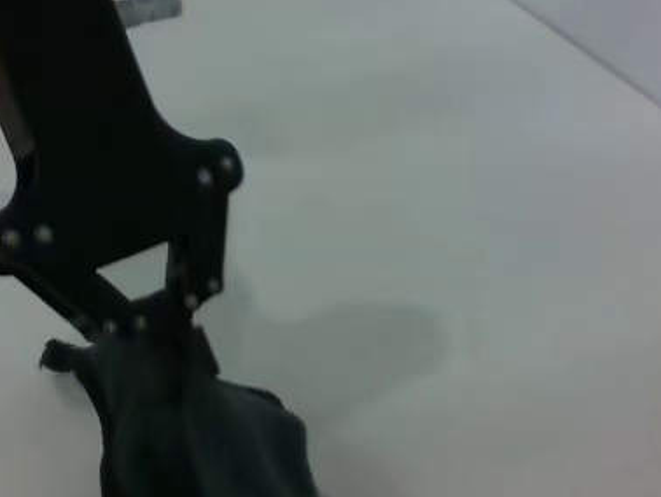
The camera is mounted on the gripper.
the surface at (539,378) range from camera: 46.2 cm
greater camera distance (the surface at (142,391), the surface at (560,317)): the surface at (560,317)
farther from camera (the surface at (81,296) vs the surface at (376,13)): the surface at (376,13)
the surface at (336,191) depth value: 57.2 cm
est. distance the surface at (539,378) to the surface at (142,391): 18.7 cm
